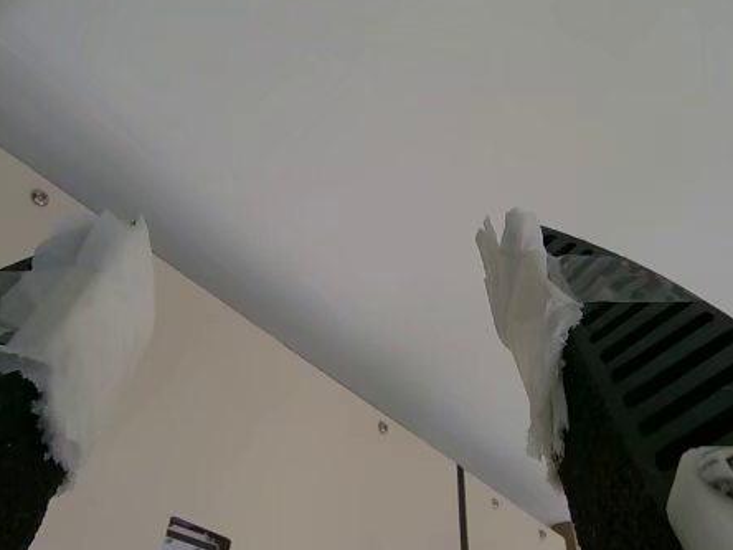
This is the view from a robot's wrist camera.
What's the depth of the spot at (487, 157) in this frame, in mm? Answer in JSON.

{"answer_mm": 532}

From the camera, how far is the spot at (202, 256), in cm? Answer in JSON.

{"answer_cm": 63.4}

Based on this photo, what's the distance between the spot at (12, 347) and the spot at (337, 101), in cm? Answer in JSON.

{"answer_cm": 43.5}

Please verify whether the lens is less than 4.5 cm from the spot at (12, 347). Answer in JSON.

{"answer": false}

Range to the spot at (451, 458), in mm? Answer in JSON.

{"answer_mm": 895}

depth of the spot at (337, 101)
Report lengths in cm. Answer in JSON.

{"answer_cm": 50.0}

